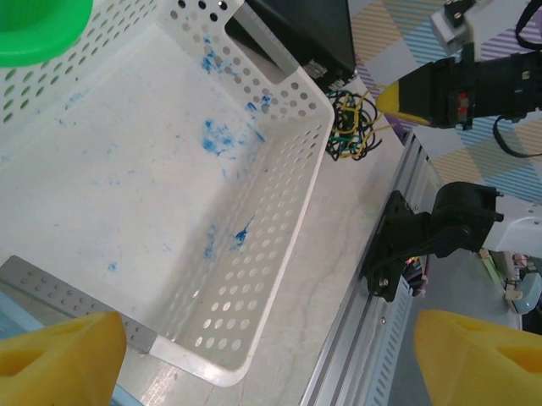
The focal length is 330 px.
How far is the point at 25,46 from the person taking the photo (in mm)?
161

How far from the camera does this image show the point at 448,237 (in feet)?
1.374

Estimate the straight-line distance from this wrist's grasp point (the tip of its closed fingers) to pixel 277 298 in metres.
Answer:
0.262

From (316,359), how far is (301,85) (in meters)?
0.293

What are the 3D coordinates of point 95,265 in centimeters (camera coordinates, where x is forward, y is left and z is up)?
(24.0, 12.4, -4.4)

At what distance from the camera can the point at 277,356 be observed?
12.79 inches

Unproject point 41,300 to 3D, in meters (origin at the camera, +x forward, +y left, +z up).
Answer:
(0.152, 0.104, -0.045)

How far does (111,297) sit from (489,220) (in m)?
0.412

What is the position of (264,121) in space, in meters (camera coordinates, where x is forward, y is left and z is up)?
(0.394, 0.002, 0.098)

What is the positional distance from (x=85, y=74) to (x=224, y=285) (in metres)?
0.210

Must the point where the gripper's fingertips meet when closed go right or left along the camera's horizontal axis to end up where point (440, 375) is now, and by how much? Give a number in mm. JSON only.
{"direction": "right", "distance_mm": 42}

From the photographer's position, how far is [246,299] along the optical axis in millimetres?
248

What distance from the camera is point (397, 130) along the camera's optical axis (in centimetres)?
73.6

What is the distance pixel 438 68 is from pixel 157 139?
292mm

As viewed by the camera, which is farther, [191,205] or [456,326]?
[191,205]

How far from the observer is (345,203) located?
0.478 m

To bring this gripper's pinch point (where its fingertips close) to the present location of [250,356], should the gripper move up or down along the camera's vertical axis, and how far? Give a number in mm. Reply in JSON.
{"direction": "down", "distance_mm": 62}

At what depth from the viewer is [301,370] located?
0.341 metres

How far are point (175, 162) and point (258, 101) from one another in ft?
0.424

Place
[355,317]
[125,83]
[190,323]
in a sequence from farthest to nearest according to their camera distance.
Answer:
[355,317] → [125,83] → [190,323]

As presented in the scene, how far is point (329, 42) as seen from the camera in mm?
443

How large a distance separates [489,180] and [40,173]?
80.3 centimetres

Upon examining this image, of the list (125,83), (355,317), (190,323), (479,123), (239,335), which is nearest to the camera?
(239,335)

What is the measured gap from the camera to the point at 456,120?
1.074 ft

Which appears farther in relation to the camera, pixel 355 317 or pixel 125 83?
pixel 355 317

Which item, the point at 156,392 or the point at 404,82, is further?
the point at 404,82

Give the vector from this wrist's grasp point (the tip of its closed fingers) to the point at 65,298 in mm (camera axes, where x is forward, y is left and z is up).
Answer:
(62, 95, -9)
